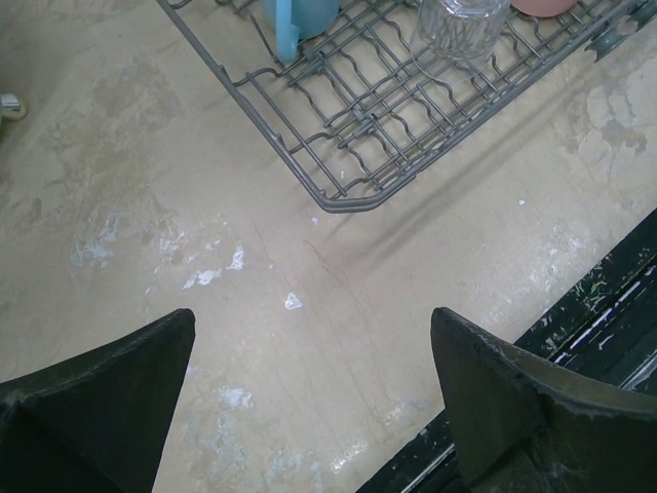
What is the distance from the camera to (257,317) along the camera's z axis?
0.400 m

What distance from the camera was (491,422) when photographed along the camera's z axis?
0.094 m

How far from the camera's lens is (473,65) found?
379mm

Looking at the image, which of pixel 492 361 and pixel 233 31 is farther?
pixel 233 31

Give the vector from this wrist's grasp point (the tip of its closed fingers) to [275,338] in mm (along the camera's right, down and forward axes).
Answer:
(-50, 63, 251)

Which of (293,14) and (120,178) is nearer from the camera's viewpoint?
(293,14)

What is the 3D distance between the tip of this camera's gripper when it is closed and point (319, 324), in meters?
0.256

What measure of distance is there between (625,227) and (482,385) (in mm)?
407

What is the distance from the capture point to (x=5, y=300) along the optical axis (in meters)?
0.403

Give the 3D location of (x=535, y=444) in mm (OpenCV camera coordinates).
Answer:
(37, 36, 73)

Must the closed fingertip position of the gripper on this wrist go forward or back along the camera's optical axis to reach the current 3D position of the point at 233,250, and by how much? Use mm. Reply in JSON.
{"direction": "forward", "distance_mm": 256}

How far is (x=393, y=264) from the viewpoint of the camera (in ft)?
1.322

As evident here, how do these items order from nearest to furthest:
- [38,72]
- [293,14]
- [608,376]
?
1. [293,14]
2. [608,376]
3. [38,72]

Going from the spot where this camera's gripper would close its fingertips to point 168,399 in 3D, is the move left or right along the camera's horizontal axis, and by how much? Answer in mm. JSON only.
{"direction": "left", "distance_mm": 44}

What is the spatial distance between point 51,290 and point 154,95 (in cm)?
22.7

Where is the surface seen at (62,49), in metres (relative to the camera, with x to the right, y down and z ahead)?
(-0.289, -0.213, 0.420)

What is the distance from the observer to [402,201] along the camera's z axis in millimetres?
407

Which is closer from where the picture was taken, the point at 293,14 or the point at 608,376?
the point at 293,14

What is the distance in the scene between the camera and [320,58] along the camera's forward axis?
407mm

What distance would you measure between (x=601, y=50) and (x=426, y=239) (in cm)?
21.7

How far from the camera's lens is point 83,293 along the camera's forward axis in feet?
1.321

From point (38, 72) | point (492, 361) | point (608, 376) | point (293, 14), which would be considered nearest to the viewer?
point (492, 361)

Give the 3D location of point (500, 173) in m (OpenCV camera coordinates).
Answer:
(0.171, -0.079, 0.408)

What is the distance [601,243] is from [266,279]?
34.2 cm

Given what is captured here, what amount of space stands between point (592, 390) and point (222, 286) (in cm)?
36.7

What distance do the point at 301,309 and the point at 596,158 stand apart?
1.120 ft

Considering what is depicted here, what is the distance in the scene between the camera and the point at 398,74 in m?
0.413
